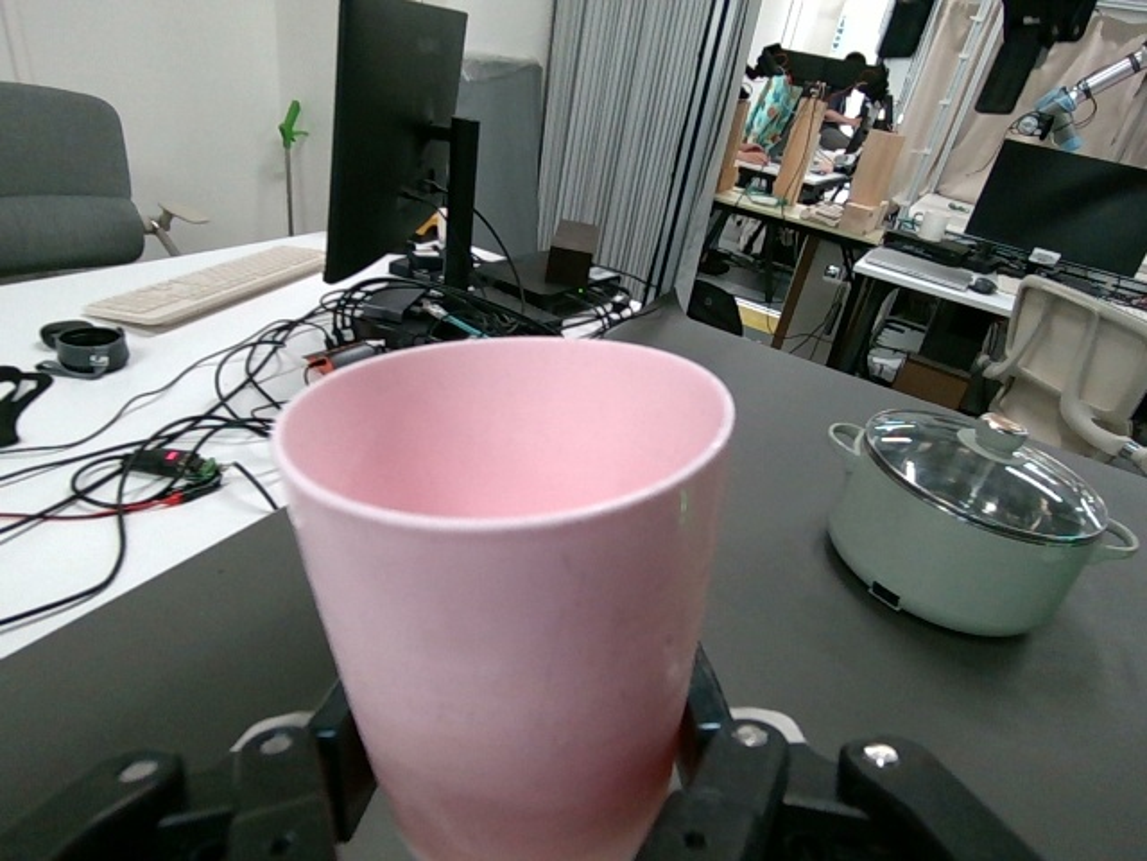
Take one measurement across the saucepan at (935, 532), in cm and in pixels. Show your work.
Actual size ≈ 23.4 cm
Edges: (870, 591), (1030, 447)
Size in the image = √((1030 − 870)² + (591 − 447)²) = 215 px
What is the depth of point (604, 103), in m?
2.370
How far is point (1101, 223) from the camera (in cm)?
216.2
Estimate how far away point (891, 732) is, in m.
0.575
